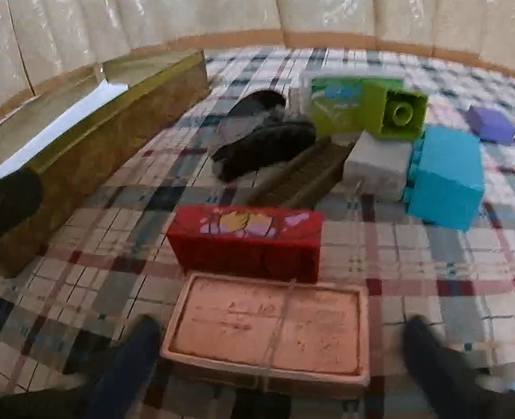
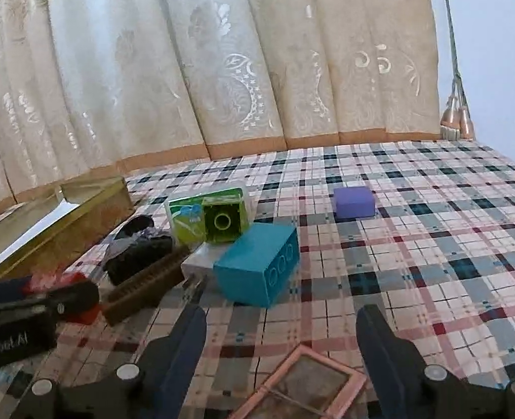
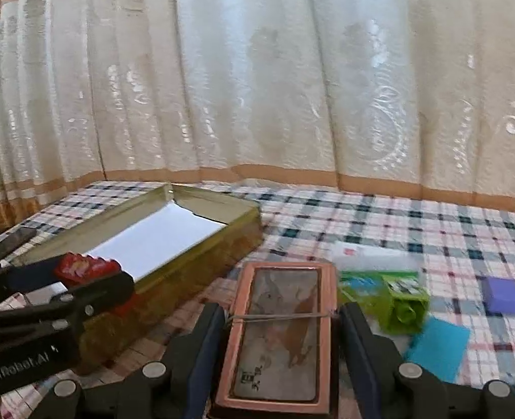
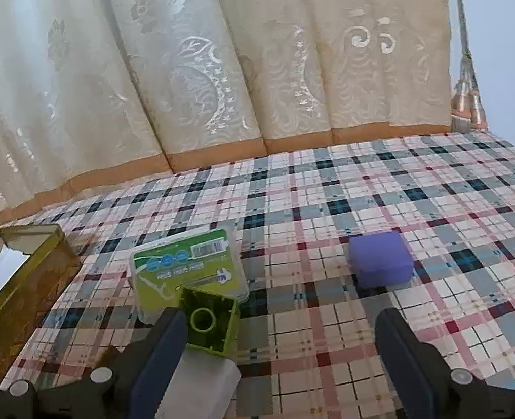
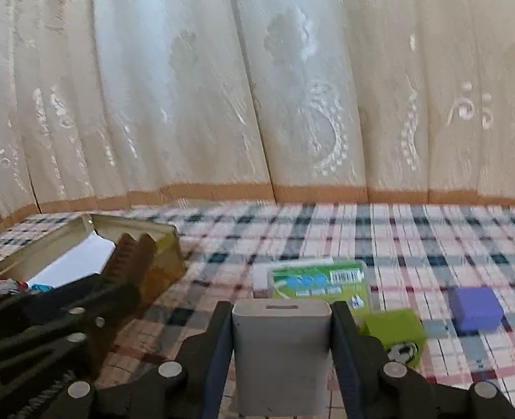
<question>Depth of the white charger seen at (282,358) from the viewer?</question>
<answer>Approximately 0.10 m</answer>
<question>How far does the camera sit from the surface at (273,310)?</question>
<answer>Approximately 0.11 m</answer>
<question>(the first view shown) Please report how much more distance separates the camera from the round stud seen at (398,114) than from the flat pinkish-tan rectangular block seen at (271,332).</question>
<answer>Approximately 0.07 m</answer>
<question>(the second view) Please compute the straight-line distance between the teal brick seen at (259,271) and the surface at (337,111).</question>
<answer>Approximately 0.42 m</answer>
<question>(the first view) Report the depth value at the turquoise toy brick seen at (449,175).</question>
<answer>Approximately 0.14 m</answer>
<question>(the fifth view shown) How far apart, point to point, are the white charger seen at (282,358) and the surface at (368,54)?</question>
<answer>Approximately 0.42 m</answer>
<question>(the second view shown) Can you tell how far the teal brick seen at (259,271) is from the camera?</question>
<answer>Approximately 0.20 m</answer>
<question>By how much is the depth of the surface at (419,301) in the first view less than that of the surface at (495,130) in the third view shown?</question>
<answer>0.26 m</answer>
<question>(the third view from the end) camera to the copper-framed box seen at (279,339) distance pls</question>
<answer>Approximately 0.10 m</answer>
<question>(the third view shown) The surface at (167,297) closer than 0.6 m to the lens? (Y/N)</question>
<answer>Y</answer>
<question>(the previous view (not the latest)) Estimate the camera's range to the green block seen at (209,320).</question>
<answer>Approximately 0.16 m</answer>
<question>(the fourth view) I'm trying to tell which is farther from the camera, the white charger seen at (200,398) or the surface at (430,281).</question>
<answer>The surface at (430,281)</answer>
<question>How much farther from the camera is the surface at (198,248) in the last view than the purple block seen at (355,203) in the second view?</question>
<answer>0.10 m</answer>
